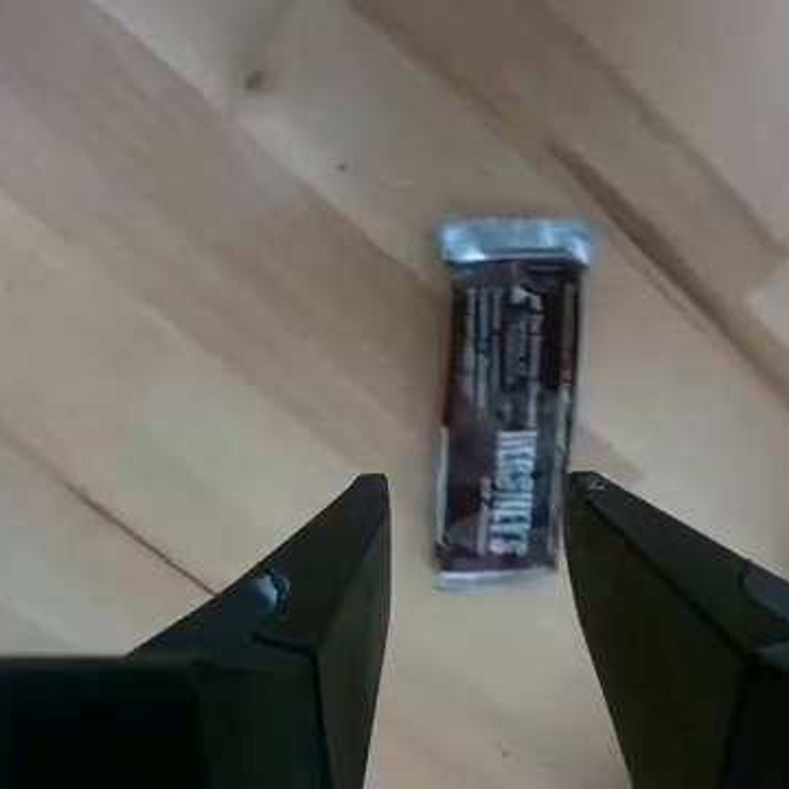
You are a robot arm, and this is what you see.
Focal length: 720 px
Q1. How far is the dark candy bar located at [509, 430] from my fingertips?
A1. 4.8 cm

